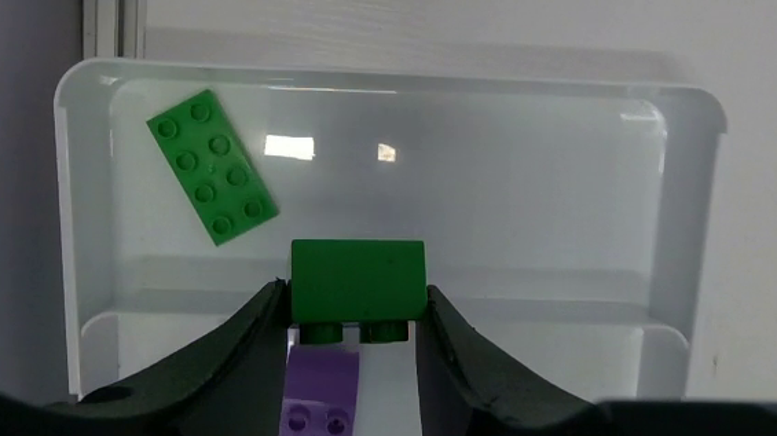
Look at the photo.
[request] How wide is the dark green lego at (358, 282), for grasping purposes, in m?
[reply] 0.019
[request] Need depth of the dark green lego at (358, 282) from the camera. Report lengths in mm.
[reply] 126
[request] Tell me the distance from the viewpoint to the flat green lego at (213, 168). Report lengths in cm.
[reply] 23.9
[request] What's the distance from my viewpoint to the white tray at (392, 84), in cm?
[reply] 24.5
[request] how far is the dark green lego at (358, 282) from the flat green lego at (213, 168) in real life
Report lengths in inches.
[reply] 5.4
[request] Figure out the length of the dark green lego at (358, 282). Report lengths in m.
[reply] 0.031
